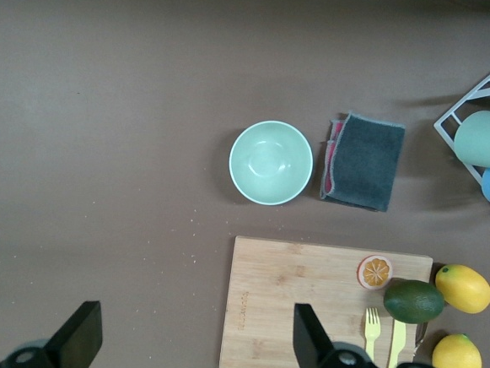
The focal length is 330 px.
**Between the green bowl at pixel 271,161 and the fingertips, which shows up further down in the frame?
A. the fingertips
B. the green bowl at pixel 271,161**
A. the fingertips

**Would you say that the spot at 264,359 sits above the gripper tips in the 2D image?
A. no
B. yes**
A. no

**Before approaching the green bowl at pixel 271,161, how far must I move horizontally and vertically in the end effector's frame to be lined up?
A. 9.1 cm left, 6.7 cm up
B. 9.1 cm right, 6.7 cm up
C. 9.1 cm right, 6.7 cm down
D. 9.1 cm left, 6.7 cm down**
B. 9.1 cm right, 6.7 cm up

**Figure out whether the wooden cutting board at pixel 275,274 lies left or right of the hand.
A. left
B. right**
B. right

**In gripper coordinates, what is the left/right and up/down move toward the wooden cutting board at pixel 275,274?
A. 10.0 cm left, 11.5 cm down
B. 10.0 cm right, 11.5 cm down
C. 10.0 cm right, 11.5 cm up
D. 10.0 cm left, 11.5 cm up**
B. 10.0 cm right, 11.5 cm down

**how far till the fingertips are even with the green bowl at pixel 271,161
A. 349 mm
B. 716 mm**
A. 349 mm

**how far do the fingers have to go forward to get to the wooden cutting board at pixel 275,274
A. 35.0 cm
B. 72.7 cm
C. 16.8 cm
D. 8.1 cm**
A. 35.0 cm

